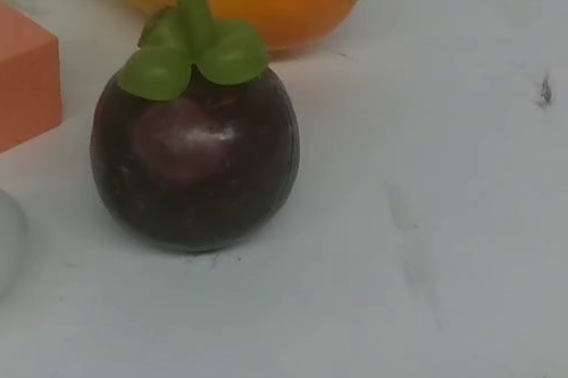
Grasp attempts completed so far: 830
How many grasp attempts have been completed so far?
So far, 830 grasp attempts have been completed.
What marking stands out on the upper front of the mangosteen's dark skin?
A reddish patch
Is the mangosteen at pixel (193, 157)'s width bigger than 5 cm?
yes
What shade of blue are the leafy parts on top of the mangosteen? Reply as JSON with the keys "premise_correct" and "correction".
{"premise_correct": false, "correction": "The leafy parts on top of the mangosteen are green, not blue."}
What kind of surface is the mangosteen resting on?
It is resting on a plain white surface with a few smudges and dark marks.
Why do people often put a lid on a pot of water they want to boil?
A lid traps heat and steam, so the water boils faster.
In this picture, how far from the camera is the mangosteen at pixel (193, 157)? Tell me briefly.
Estimated at 28.6 cm.
